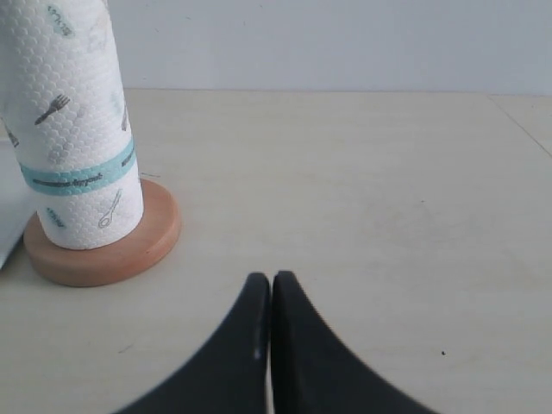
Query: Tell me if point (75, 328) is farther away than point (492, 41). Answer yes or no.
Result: no
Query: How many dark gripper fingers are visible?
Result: Two fingers
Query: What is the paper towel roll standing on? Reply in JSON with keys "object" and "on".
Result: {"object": "paper towel roll", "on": "round brown base"}
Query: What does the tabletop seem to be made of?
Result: The tabletop seems to be made of pale wood or a wood-look laminate.
